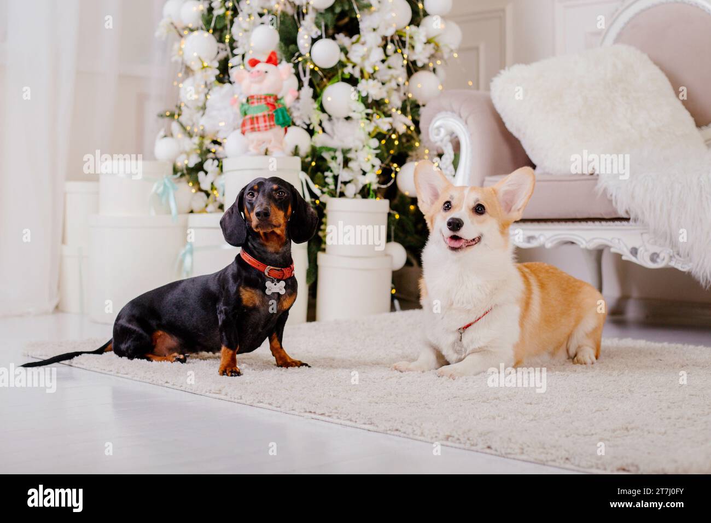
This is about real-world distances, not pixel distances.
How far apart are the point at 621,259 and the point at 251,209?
284 cm

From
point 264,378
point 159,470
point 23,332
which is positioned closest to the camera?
point 159,470

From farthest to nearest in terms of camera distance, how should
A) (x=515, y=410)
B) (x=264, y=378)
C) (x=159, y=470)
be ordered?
(x=264, y=378), (x=515, y=410), (x=159, y=470)

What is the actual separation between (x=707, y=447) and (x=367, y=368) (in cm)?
103

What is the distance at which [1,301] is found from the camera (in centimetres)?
364

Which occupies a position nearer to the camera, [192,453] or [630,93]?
[192,453]

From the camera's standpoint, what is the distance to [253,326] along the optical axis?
7.24ft

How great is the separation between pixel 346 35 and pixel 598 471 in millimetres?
3042

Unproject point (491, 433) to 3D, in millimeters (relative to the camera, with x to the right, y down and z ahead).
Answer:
(265, 332, 1559)

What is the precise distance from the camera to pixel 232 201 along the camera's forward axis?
3273 millimetres

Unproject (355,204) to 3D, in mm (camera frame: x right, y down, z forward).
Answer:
(1, -248, 3490)

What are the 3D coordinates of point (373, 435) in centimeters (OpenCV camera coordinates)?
(4, 35, 161)

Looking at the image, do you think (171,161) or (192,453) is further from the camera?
(171,161)

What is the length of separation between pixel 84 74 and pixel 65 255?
889 millimetres

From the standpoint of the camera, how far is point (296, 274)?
135 inches

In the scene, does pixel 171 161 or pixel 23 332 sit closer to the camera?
pixel 23 332

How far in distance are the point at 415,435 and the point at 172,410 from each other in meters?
0.59

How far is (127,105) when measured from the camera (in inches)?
165

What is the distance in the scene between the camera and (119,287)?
11.3 feet

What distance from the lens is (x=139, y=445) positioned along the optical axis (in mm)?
1527

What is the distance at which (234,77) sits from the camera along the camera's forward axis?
11.4 feet

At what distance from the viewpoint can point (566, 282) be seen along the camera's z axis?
8.12ft

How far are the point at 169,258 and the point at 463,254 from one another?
1704mm
